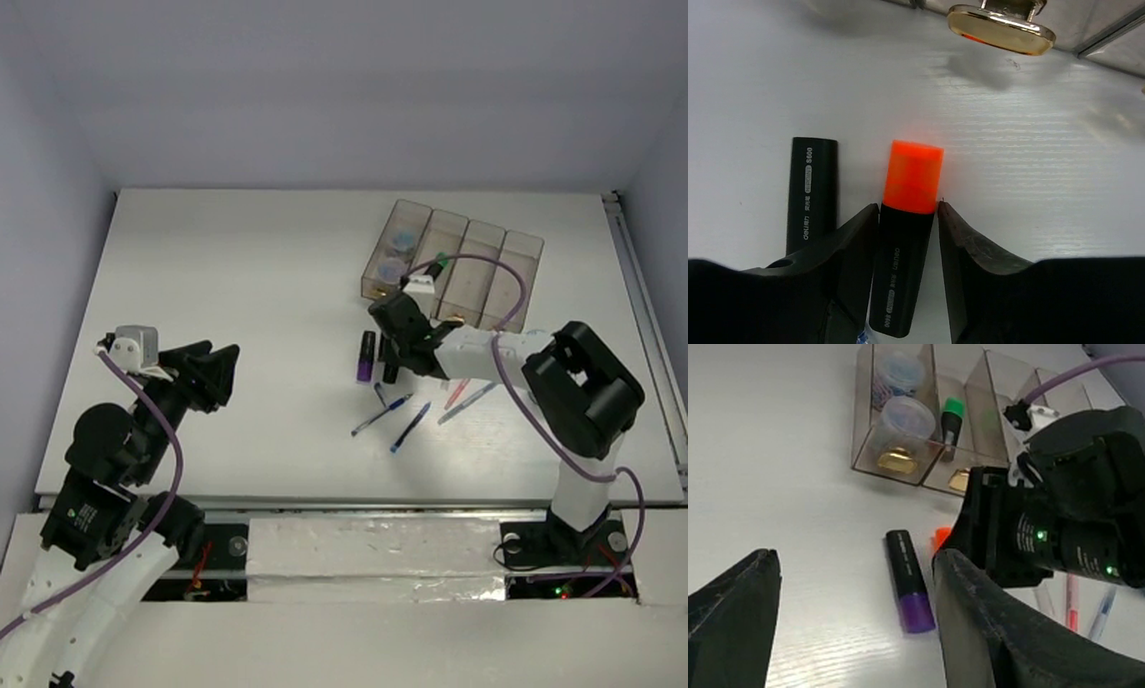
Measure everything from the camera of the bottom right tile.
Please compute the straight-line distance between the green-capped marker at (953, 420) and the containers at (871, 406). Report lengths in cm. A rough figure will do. Roughly 12 cm.
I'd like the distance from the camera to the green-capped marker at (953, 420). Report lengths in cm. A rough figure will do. Roughly 67 cm.
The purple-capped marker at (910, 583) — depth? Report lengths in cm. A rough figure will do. Roughly 49 cm.
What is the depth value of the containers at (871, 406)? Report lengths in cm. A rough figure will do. Roughly 59 cm.
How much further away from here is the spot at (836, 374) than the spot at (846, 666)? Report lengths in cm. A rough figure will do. Roughly 23 cm.
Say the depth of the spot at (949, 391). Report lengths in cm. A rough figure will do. Roughly 74 cm.
